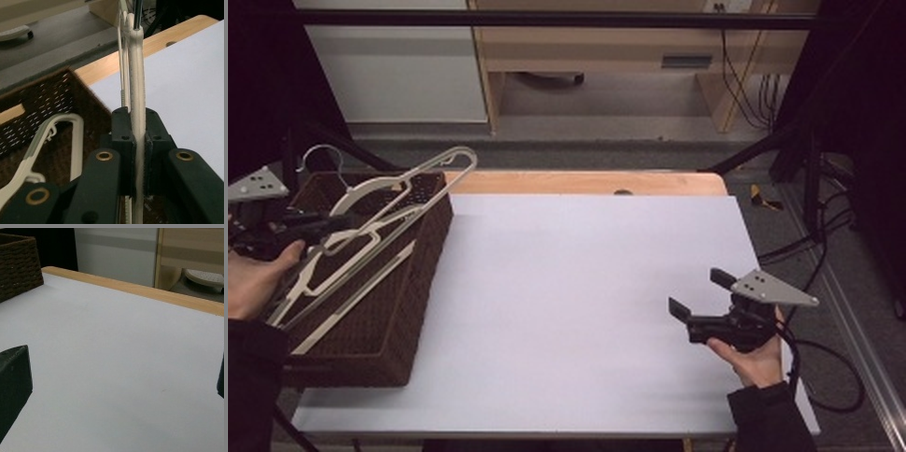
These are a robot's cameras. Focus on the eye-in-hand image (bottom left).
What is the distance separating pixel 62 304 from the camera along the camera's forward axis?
18.08 inches

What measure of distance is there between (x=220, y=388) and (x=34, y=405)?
22.2 cm

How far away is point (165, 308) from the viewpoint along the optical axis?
1.388ft

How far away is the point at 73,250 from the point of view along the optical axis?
1544 mm

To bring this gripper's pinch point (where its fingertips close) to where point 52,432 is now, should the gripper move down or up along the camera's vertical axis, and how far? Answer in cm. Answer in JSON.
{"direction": "down", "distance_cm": 9.7}

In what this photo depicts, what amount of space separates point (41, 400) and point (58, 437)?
2.29 inches

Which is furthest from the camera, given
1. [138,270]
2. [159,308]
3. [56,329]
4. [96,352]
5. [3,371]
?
[138,270]

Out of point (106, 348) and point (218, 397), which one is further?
point (106, 348)

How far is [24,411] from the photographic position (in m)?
0.244

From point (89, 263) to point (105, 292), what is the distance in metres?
1.355

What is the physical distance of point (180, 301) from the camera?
485 millimetres

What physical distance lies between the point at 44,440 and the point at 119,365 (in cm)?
13.9

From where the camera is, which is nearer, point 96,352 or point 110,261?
point 96,352

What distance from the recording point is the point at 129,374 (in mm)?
287

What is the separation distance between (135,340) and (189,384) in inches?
4.53

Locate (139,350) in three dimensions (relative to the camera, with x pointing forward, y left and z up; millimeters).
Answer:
(325, -44, -17)

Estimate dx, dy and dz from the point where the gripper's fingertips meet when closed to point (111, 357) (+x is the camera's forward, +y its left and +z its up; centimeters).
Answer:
(20.3, 0.6, -2.0)

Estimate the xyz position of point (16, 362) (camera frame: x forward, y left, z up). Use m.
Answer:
(0.079, 0.038, -0.009)

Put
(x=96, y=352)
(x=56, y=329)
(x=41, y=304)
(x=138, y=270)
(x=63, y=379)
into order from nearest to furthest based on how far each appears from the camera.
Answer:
(x=63, y=379) < (x=96, y=352) < (x=56, y=329) < (x=41, y=304) < (x=138, y=270)

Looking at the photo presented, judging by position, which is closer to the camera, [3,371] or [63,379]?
[3,371]

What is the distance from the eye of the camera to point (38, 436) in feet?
0.719

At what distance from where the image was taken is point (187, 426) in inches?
8.82

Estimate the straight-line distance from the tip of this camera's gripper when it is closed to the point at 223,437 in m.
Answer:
0.177

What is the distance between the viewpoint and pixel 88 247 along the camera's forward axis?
165.1cm

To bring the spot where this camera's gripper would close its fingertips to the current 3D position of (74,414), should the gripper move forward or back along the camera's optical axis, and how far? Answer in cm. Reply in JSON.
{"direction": "forward", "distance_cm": 12.7}

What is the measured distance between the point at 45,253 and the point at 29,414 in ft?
4.480

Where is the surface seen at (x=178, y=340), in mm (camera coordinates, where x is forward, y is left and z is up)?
(342, -111, -1)
